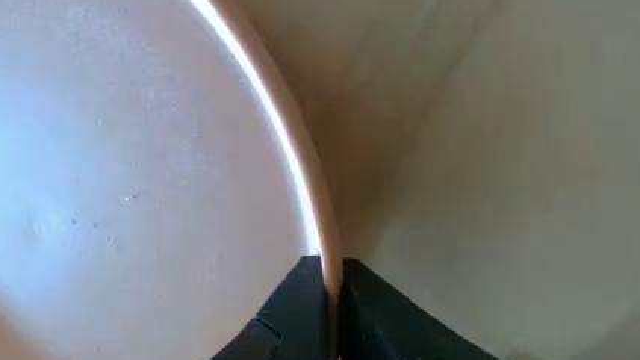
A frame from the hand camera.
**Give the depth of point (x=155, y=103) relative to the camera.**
12.0 centimetres

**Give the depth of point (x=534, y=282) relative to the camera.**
12.2 centimetres

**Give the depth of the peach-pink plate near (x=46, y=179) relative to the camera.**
13.9 centimetres

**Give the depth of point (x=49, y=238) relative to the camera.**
14.6 centimetres

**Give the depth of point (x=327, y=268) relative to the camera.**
9.7 centimetres

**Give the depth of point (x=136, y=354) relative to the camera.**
14.7 centimetres

